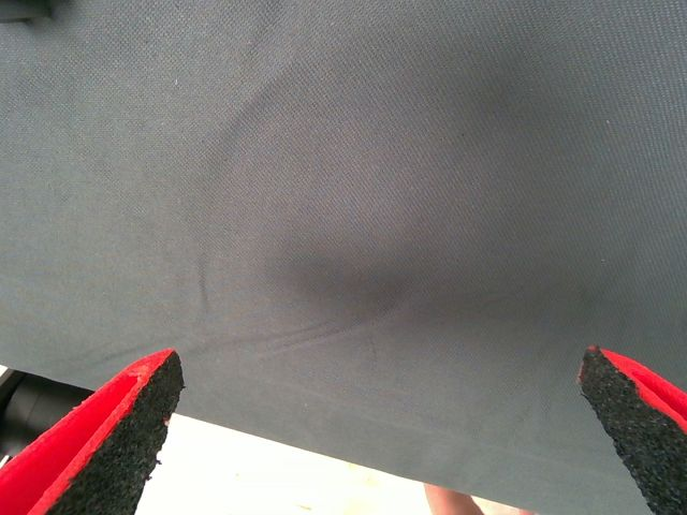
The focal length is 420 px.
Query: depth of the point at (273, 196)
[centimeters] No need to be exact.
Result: 15 cm
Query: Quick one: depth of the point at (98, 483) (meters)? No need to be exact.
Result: 0.06 m
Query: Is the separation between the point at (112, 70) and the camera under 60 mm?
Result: no
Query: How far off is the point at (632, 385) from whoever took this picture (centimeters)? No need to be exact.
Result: 8 cm
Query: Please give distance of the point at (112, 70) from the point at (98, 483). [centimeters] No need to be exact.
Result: 12 cm
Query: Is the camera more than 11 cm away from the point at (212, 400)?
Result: yes
